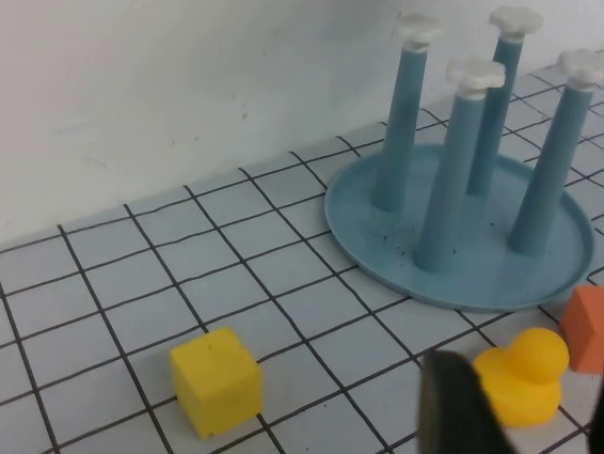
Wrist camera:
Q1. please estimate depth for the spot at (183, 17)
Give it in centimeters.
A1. 44.6cm

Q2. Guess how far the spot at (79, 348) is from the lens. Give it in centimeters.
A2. 39.5cm

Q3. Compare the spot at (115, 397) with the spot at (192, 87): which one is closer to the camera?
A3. the spot at (115, 397)

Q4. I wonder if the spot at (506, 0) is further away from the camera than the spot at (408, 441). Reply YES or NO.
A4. YES

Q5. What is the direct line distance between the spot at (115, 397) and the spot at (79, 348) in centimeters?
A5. 4.8cm

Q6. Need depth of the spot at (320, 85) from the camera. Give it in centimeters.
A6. 55.0cm

